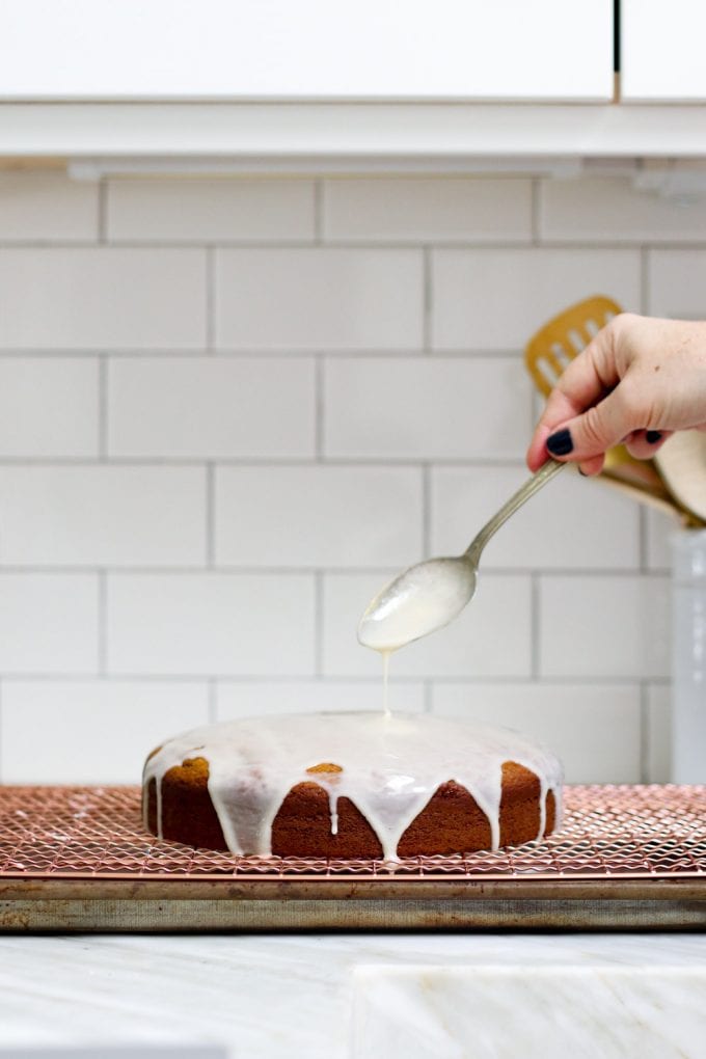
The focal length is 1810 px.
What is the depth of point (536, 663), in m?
1.279
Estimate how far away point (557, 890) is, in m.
0.871
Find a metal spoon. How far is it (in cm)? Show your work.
Position in the image: (436, 582)
Opposite edges: (364, 646), (565, 464)
Apparent size = √((565 - 364)² + (646 - 464)²) = 271 px
True size ≈ 15.7 cm
Depth = focal length · true size / apparent size = 1810 · 15.7 / 271 = 104.9 cm
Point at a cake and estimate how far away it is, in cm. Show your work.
Position in the image: (353, 786)
Opposite edges: (143, 786), (559, 786)
Apparent size = 559 - 143 = 416 px
True size ≈ 21.8 cm
Depth = focal length · true size / apparent size = 1810 · 21.8 / 416 = 94.9 cm
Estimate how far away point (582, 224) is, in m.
1.282
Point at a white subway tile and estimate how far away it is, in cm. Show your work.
Position in the image: (560, 724)
Opposite edges: (435, 687), (639, 744)
Apparent size = √((639 - 435)² + (744 - 687)²) = 212 px
True size ≈ 14.9 cm
Depth = focal length · true size / apparent size = 1810 · 14.9 / 212 = 127.2 cm
